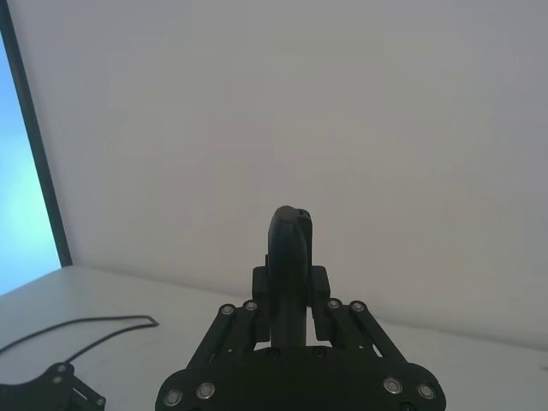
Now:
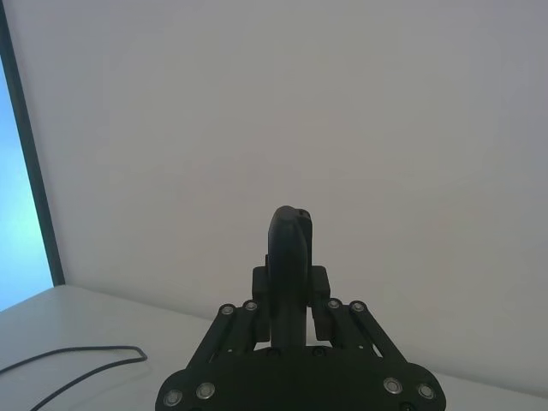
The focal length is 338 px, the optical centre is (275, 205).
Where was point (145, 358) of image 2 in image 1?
[155, 324]
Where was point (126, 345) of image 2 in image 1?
[136, 315]
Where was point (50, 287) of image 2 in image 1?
[58, 268]
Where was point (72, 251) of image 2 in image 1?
[75, 232]
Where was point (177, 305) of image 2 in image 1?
[181, 279]
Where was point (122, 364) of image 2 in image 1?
[133, 331]
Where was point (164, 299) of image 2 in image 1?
[168, 274]
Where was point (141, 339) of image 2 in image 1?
[149, 309]
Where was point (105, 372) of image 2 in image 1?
[117, 338]
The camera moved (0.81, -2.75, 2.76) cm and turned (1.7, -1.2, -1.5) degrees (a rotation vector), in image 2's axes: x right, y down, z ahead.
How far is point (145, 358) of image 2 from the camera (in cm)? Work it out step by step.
Same point in image 1: (155, 324)
Lens distortion: small
Without the rotation = (155, 324) rotated by (-1.7, 1.2, 1.5) degrees = (158, 331)
Shift in y = 331 - 358 = -27 px
Pixels from centre = 331 - 205 = 126 px
Depth = (focal length * move down - pixels from centre * move ahead) / shift = (338 * (-2.75) - 126 * 2.76) / (-27) = (-929.5 - 347.76) / (-27) = -1277.26 / (-27) = 47.3 cm
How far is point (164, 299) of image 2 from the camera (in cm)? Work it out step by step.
Same point in image 1: (168, 274)
Lens distortion: small
Without the rotation = (168, 274) rotated by (-1.7, 1.2, 1.5) degrees = (173, 281)
Shift in y = 281 - 299 = -18 px
Pixels from centre = 281 - 205 = 76 px
Depth = (focal length * move down - pixels from centre * move ahead) / shift = (338 * (-2.75) - 76 * 2.76) / (-18) = (-929.5 - 209.76) / (-18) = -1139.26 / (-18) = 63.3 cm
